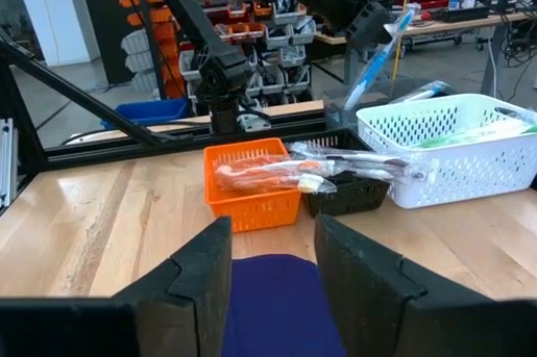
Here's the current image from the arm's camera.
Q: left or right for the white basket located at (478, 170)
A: right
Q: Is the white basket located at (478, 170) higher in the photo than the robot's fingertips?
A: yes
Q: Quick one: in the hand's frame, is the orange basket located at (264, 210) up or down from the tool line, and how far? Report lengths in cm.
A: down: 12.1 centimeters
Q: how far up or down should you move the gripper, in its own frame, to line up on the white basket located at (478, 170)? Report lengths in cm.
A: down: 7.7 centimeters
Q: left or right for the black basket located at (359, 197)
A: right
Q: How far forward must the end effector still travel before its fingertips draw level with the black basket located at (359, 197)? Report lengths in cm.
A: 26.1 centimeters
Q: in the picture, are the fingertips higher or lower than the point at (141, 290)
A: higher
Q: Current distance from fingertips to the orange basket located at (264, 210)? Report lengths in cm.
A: 27.7 centimeters
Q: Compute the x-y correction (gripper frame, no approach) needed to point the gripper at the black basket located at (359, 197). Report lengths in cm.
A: right: 12.9 centimeters and down: 11.0 centimeters
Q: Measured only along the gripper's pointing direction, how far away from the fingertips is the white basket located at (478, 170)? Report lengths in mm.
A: 263 millimeters
